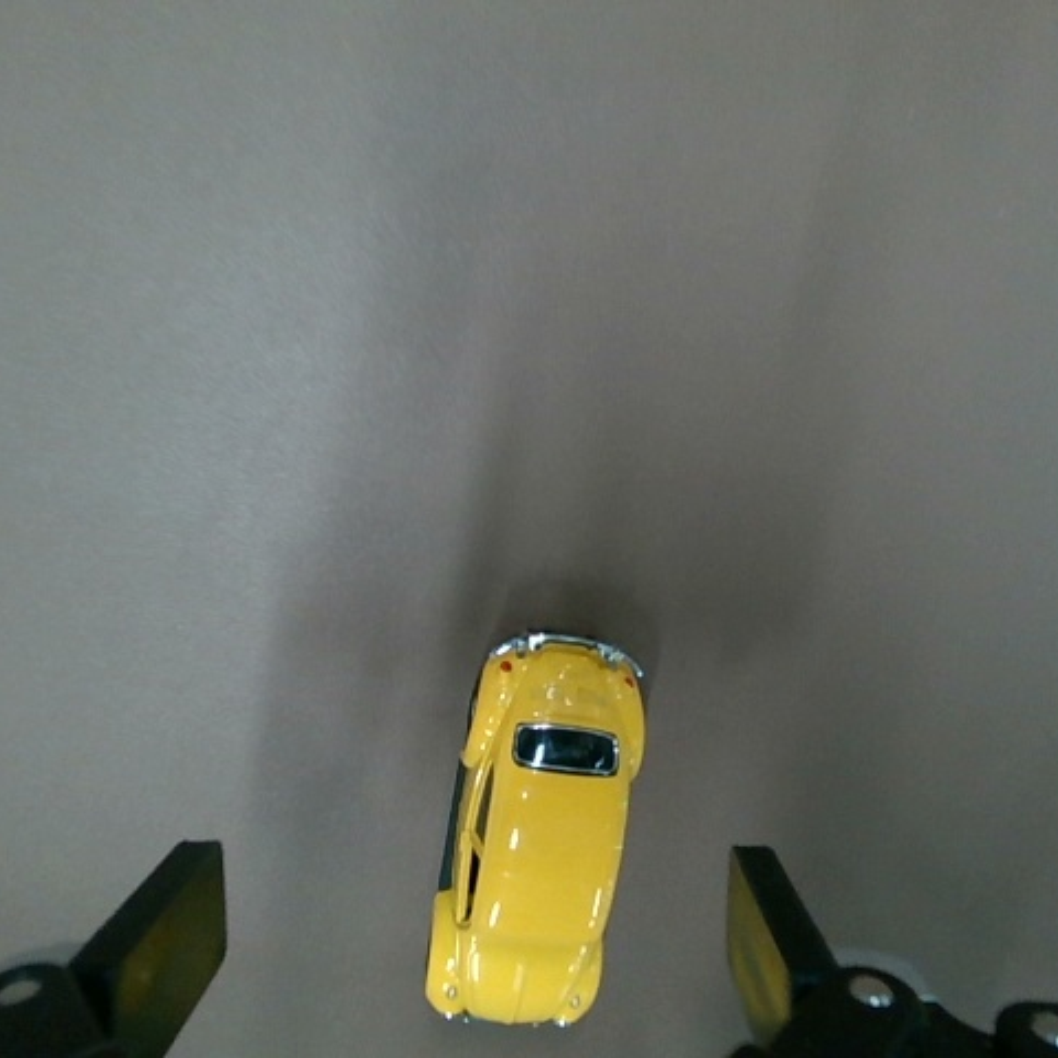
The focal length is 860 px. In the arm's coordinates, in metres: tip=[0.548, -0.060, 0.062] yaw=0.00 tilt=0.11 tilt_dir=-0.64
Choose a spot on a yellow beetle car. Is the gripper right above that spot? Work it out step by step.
Yellow beetle car: pixel (554, 750)
Where the gripper would land: (474, 770)
Offset right in the picture ≈ 0.018 m
Offset up in the picture ≈ 0.008 m
Picture right, in the arm's axes = (cos(yaw), sin(yaw)) = (cos(0.00), sin(0.00)) = (1.000, 0.000)
Picture up, in the arm's axes = (-sin(yaw), cos(yaw)) = (0.000, 1.000)
Move = offset right × picture right + offset up × picture up = 0.018 × (1.000, 0.000) + 0.008 × (0.000, 1.000) = (0.018, 0.008) m
New position = tip + move = (0.548, -0.060) + (0.018, 0.008) = (0.566, -0.052) m
Length of the move = √(0.018² + 0.008²) = 0.01970 m
Lined up (within 0.02 m)? 0.01970 < 0.02, so yes
